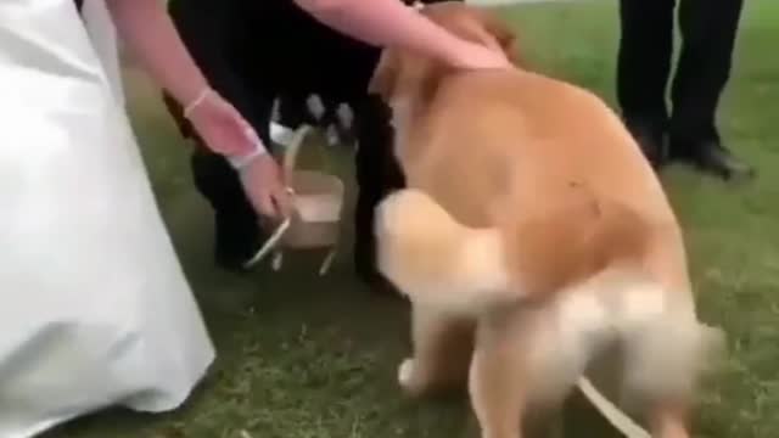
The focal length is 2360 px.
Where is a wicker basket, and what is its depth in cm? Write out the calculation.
Location: (307, 203)
Endpoints: (300, 128), (320, 273)
Size in the image = sqrt((320 - 300)**2 + (273 - 128)**2) = 146 px
True size ~ 30.4 cm
Depth = focal length * true size / size in the image = 2360 * 30.4 / 146 = 491.4 cm
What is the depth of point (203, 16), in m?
4.883
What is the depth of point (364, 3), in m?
4.326
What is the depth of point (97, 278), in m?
4.290
